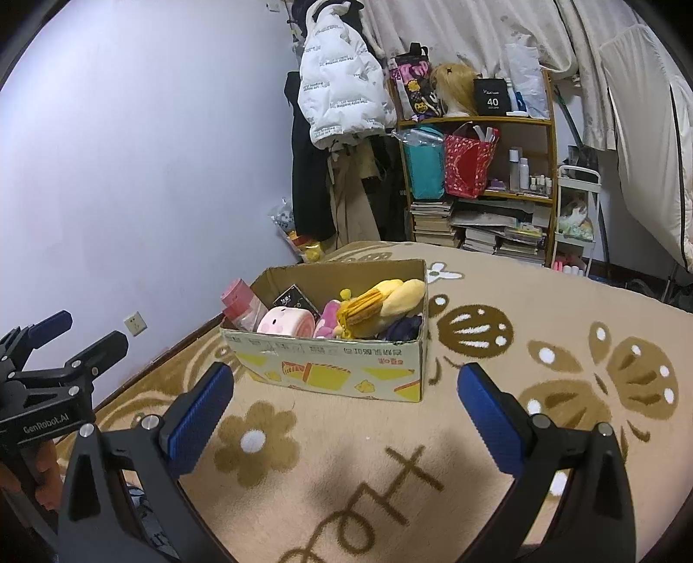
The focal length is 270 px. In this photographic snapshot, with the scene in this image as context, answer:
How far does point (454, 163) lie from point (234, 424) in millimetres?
1080

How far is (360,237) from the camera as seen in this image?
4.285 feet

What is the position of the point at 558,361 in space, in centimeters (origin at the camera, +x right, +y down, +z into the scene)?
(28.8, 10.0, 26.5)

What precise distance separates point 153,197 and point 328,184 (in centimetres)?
79.0

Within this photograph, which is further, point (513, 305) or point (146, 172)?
point (146, 172)

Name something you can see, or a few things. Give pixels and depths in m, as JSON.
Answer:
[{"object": "cardboard box", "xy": [333, 368], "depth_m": 0.282}, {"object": "pink square plush", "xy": [285, 323], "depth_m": 0.312}, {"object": "yellow plush", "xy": [381, 300], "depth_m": 0.261}, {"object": "blanket", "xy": [519, 346], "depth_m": 0.308}]

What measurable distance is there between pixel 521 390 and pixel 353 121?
2.996 ft

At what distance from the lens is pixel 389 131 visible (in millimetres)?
989

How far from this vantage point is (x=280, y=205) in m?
1.308

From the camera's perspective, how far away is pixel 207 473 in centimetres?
23.2

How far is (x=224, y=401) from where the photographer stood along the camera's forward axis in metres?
0.092

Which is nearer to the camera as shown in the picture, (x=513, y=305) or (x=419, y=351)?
(x=419, y=351)

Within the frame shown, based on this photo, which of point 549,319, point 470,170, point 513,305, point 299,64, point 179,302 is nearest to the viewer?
point 549,319

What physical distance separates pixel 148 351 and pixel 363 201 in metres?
1.240

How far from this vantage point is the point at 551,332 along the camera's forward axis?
309mm

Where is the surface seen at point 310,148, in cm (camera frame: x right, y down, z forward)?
(-15.8, -61.2, 105.9)

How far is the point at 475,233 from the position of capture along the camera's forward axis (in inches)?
42.88

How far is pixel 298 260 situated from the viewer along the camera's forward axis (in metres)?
1.529
